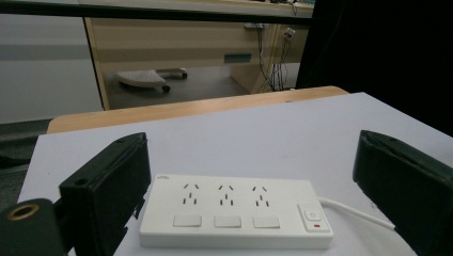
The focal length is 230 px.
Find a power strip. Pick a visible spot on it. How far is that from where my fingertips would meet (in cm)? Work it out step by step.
Where the fingertips would meet: pixel (246, 143), depth ~ 11.4 cm
Power strip: pixel (235, 209), depth ~ 27.3 cm
Forward = object depth - fingertip depth = 27.3 - 11.4 = 15.9 cm
Right of the fingertips ~ 0.1 cm
Down from the fingertips ~ 8.9 cm
Distance = sqrt(forward**2 + right**2 + down**2) = sqrt(15.9**2 + 0.1**2 + 8.9**2) = 18.2 cm
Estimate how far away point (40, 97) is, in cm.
124.4
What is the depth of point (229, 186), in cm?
30.2
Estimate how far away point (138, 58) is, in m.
1.383
